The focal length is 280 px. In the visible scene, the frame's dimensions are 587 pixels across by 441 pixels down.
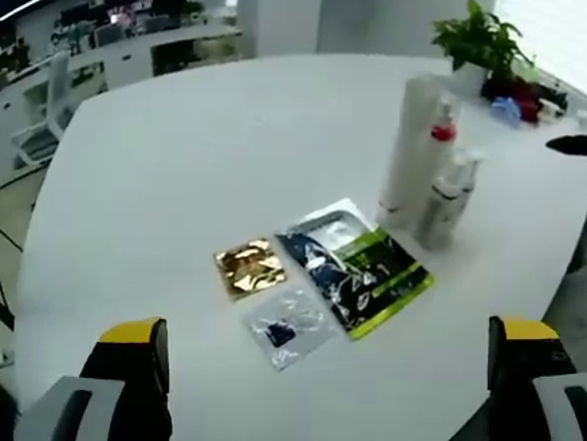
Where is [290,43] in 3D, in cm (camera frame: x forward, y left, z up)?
(249.3, 6.9, 179.0)

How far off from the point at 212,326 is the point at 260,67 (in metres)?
0.920

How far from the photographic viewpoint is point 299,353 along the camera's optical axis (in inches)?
9.07

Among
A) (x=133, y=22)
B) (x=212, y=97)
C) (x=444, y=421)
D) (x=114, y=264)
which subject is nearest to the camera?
(x=444, y=421)

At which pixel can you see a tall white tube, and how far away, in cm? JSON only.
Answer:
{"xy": [409, 146], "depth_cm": 25.9}

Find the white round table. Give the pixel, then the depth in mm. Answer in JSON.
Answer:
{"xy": [184, 165], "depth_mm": 434}

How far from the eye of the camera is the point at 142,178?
40.9cm

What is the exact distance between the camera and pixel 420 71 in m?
1.031

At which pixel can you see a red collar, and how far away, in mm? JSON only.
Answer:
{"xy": [440, 138], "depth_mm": 272}

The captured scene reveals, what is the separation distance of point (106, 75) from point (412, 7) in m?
2.767

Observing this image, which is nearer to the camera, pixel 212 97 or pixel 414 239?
pixel 414 239

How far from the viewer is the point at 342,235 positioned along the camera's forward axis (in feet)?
1.075

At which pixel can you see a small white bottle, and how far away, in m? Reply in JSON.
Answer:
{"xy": [449, 196], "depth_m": 0.257}

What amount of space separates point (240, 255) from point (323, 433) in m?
0.201

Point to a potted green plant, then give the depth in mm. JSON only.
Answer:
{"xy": [479, 43], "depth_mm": 695}

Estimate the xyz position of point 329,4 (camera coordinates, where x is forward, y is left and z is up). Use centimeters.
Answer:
(273.1, -37.7, 263.6)

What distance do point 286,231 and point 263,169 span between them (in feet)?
0.445

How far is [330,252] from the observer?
309mm

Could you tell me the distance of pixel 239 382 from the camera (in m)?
0.209

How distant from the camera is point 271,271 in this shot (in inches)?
11.59

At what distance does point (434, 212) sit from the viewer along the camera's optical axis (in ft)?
0.911

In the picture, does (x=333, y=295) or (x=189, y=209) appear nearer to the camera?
(x=333, y=295)
